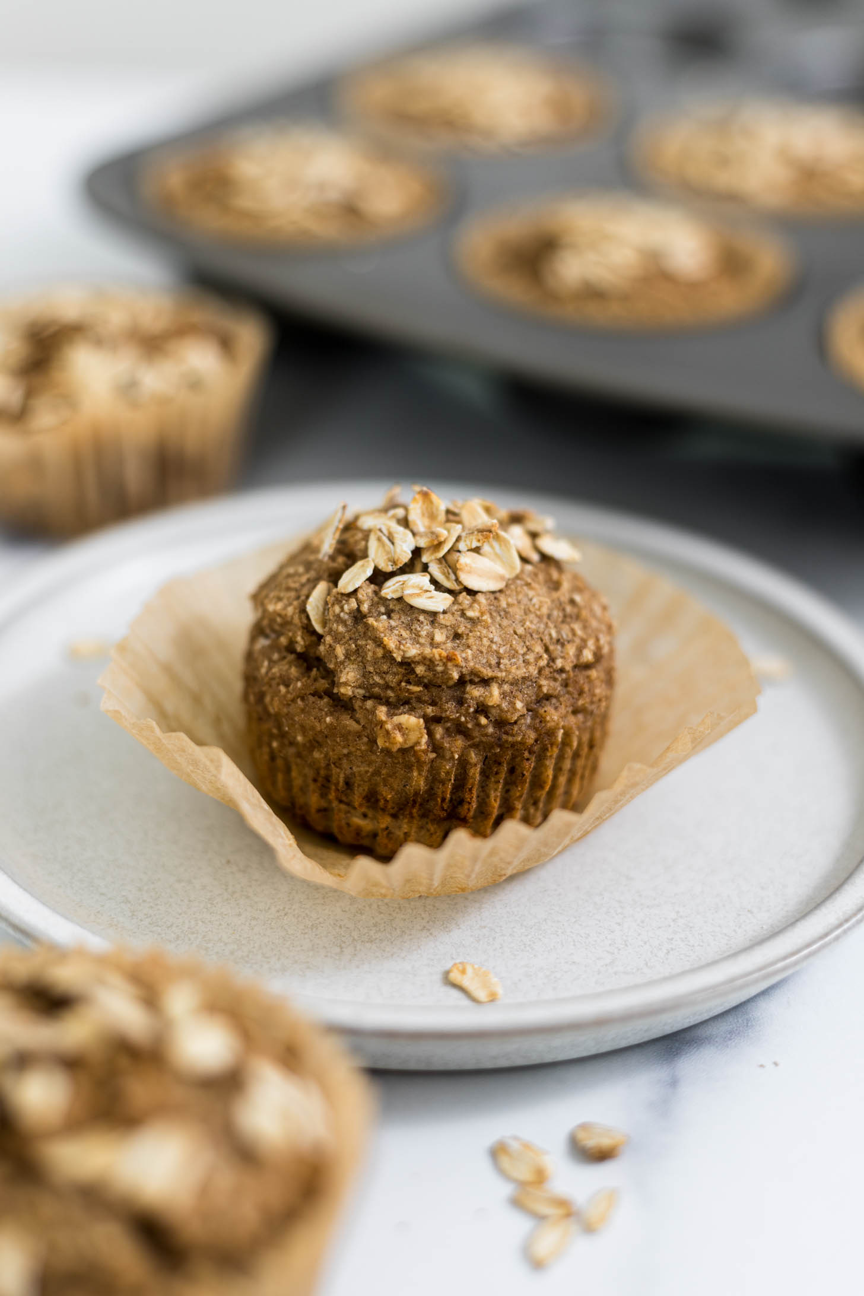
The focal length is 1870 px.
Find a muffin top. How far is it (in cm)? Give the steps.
Position in the image: (435, 612)
Edges: (257, 609), (606, 617)
Apparent span = √((606 − 257)² + (617 − 609)²) = 349 px
Actual span ≈ 5.9 cm
Depth = focal length × actual span ÷ apparent span = 1870 × 5.9 ÷ 349 = 31.6 cm
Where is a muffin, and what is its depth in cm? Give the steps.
Position in the image: (426, 675)
Edges: (250, 735), (607, 613)
Apparent span = √((607 − 250)² + (735 − 613)²) = 377 px
Actual span ≈ 6.4 cm
Depth = focal length × actual span ÷ apparent span = 1870 × 6.4 ÷ 377 = 31.7 cm
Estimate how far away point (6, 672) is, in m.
0.356
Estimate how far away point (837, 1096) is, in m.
0.299
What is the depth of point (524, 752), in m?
0.316
